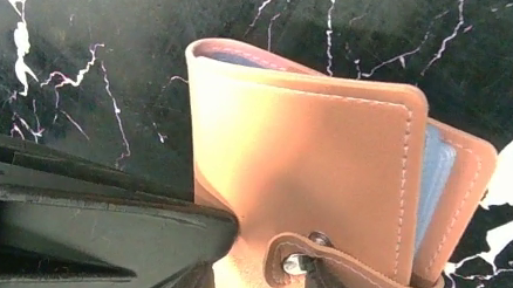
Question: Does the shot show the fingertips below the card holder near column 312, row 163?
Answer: Yes.

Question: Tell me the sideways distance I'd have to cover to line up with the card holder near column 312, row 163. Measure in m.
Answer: Right 0.013 m.

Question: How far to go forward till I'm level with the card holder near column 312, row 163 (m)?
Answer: 0.007 m.

